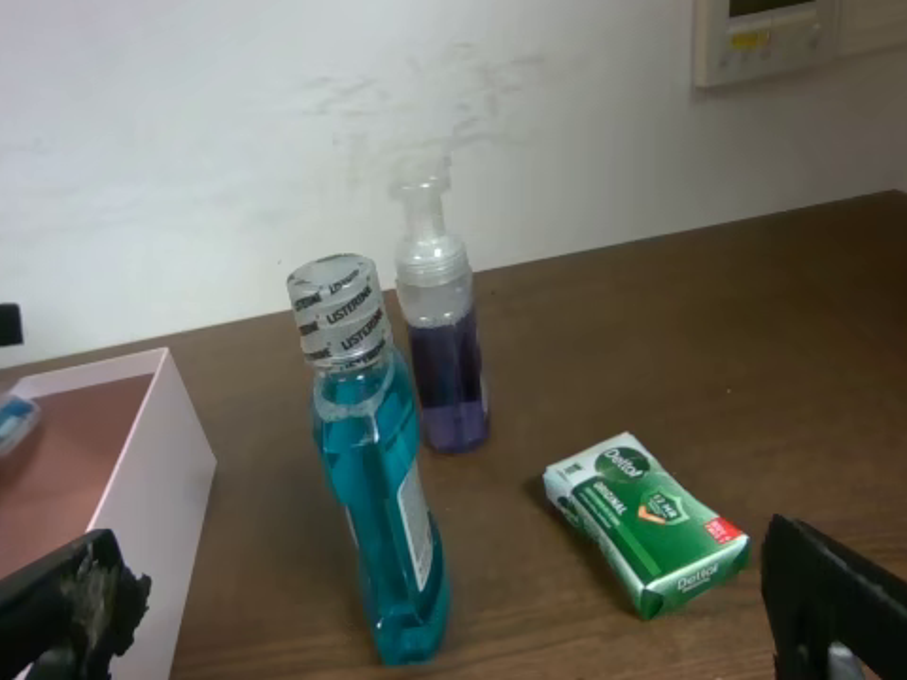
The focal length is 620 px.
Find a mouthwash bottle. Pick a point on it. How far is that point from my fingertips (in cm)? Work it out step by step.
Where the fingertips would meet: at (416, 562), depth ≈ 9.5 cm
Mouthwash bottle: at (367, 422), depth ≈ 21.2 cm
Forward = object depth − fingertip depth = 21.2 − 9.5 = 11.7 cm
Right of the fingertips ≈ -1.7 cm
Down from the fingertips ≈ -0.6 cm
Total distance = √(forward² + right² + down²) = √(11.7² + (-1.7)² + (-0.6)²) = 11.8 cm
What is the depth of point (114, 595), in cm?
9.2
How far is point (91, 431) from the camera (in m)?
0.392
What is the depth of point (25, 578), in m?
0.079
